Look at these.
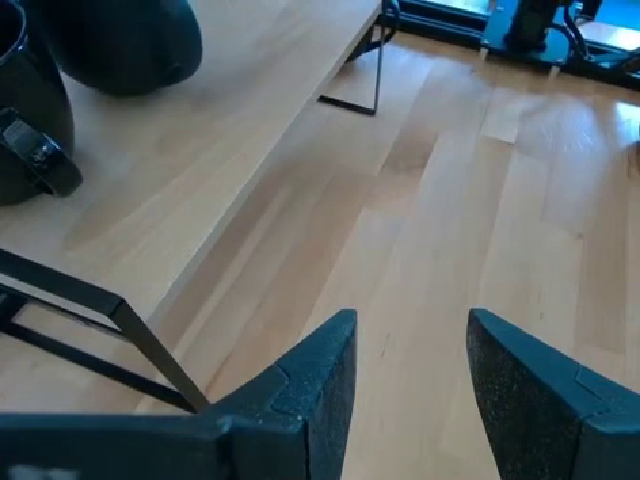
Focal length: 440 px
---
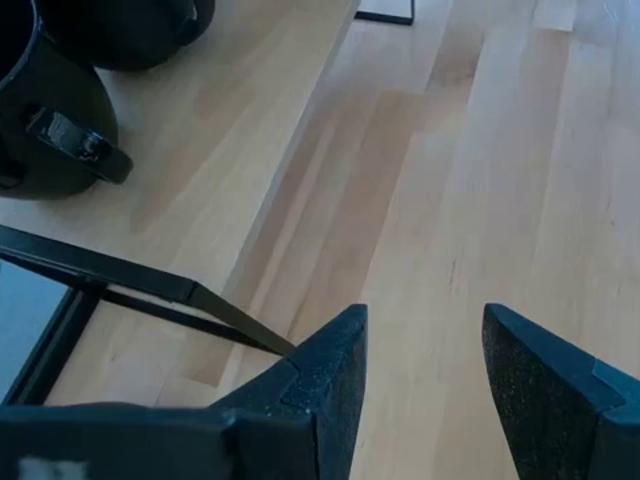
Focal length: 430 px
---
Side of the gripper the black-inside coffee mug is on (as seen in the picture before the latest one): left
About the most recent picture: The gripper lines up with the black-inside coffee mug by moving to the left.
